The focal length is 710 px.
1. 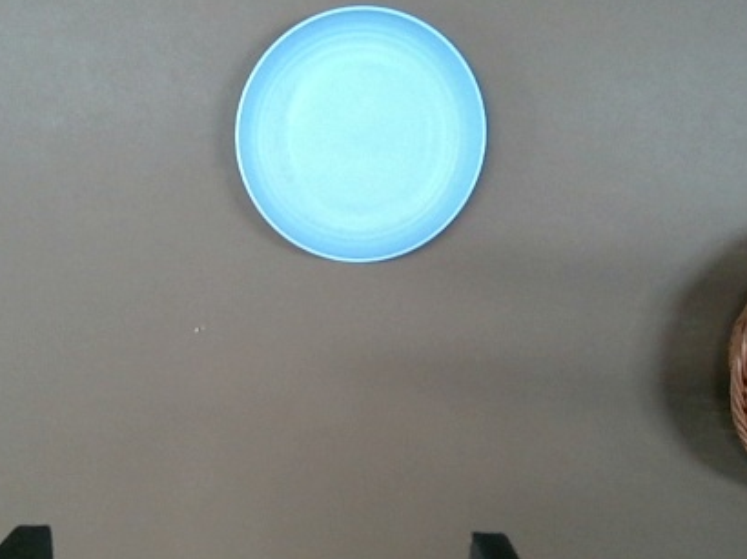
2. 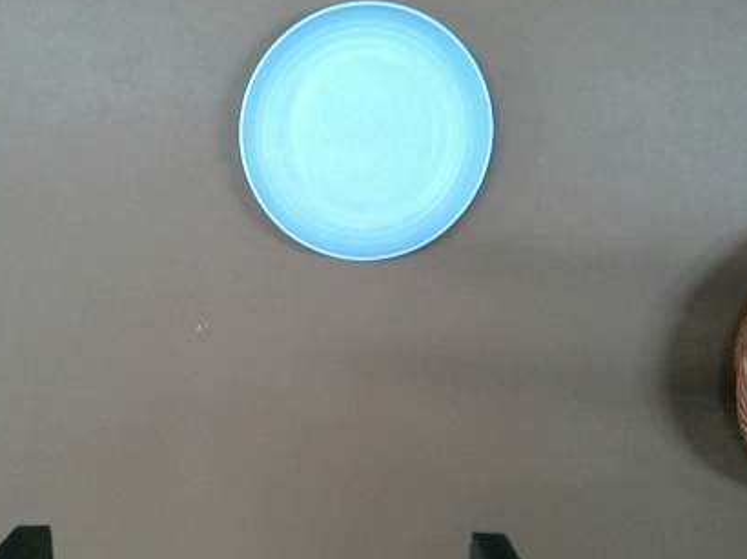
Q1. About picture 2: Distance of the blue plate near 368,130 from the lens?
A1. 22.4 inches.

